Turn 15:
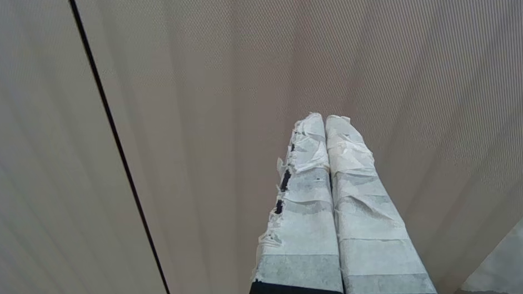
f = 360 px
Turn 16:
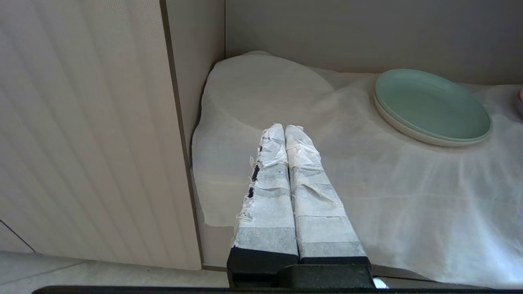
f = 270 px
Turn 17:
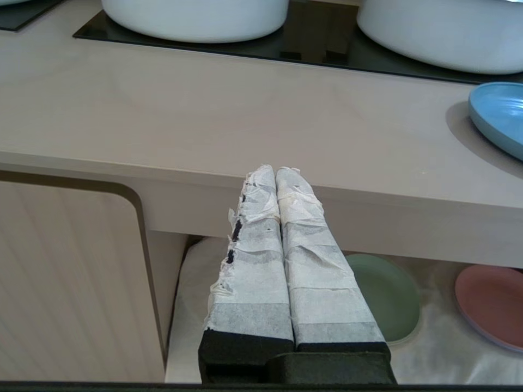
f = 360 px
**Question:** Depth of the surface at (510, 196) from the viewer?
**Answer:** About 14.2 inches

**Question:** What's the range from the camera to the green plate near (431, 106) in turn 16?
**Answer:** About 19.2 inches

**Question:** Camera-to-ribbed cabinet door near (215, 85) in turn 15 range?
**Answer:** About 11.4 inches

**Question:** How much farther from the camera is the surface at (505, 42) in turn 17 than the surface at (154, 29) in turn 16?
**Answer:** 11.1 inches

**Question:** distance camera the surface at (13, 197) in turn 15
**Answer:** About 16.6 inches

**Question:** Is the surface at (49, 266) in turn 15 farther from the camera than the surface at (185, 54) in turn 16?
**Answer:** Yes

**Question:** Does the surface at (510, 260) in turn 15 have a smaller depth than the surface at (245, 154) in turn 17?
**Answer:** No

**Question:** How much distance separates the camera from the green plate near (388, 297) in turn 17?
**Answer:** About 29.8 inches

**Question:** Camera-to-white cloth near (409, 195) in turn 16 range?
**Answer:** About 16.5 inches

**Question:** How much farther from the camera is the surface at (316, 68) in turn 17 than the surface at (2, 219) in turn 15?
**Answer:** 3.1 inches

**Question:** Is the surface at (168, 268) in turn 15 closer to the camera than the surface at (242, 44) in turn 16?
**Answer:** Yes

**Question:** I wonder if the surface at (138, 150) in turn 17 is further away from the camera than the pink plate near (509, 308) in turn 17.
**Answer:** No

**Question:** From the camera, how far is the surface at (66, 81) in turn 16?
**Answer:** About 11.7 inches

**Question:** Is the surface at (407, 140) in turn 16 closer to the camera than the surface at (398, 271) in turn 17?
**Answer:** Yes

